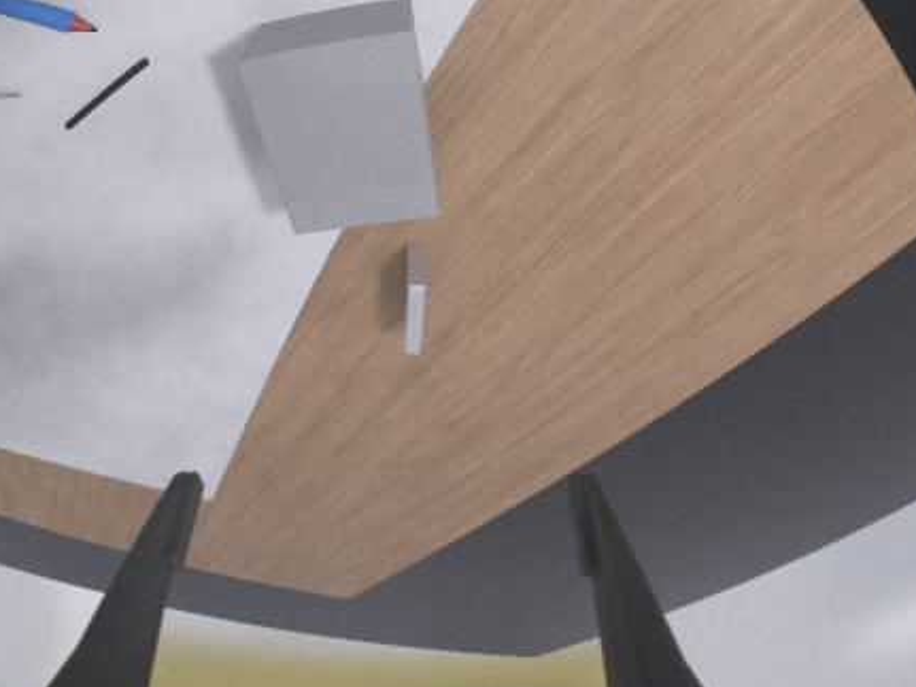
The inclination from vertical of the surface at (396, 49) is 90°.
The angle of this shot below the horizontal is 40°.
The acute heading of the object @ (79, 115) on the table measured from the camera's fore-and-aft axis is 69°.
